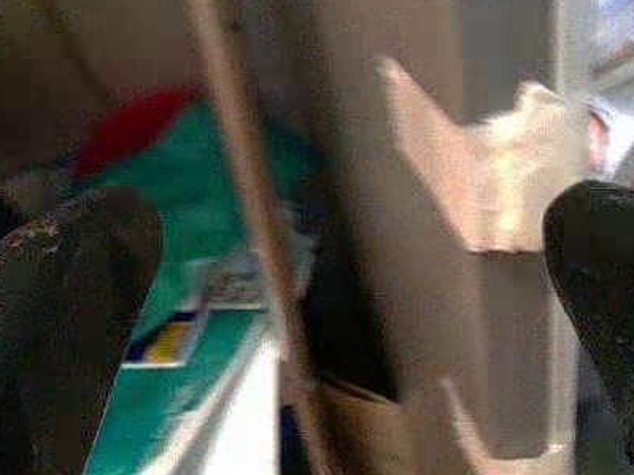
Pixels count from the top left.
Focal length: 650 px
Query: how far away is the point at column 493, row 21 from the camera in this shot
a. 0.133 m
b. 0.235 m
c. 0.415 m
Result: a
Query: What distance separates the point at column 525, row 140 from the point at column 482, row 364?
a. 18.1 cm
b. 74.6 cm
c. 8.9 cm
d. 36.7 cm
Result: c
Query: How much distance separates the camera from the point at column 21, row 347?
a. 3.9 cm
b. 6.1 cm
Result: b
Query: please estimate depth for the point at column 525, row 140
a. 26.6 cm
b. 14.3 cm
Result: b
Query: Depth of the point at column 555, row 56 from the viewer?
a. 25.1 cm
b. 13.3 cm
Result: b
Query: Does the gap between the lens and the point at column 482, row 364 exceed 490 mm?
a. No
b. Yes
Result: a
